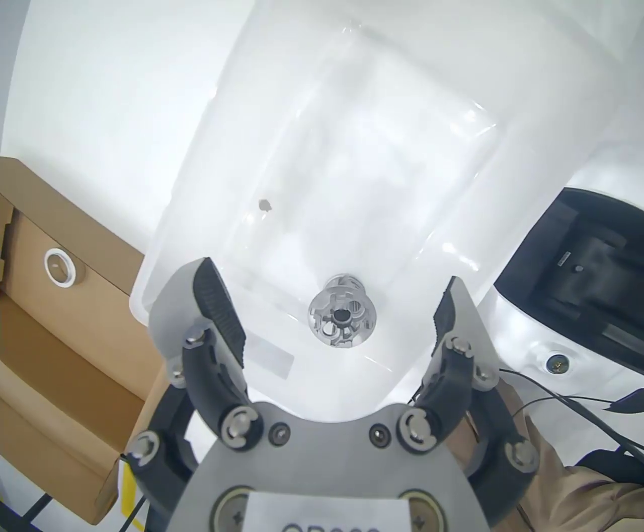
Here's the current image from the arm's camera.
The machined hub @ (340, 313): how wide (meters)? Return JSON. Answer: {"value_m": 0.051}
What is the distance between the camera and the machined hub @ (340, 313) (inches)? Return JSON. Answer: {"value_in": 7.3}
